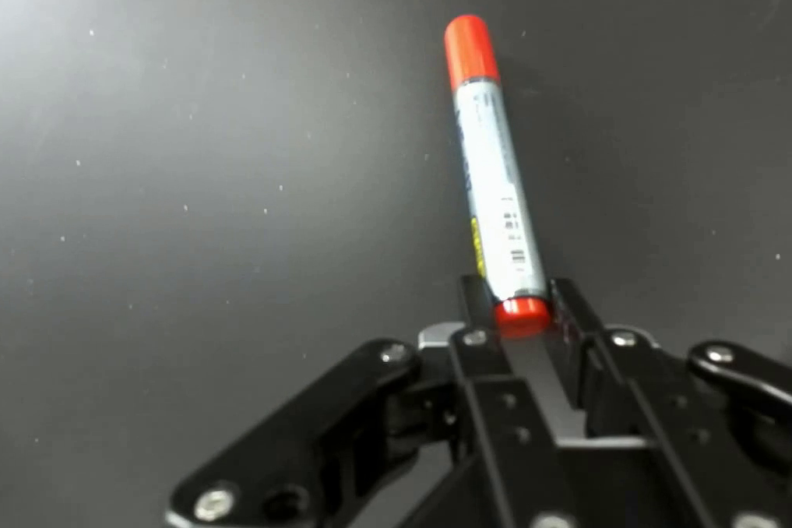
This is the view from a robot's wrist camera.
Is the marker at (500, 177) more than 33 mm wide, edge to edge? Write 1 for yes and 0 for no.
0
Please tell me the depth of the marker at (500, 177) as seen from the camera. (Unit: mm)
177 mm.
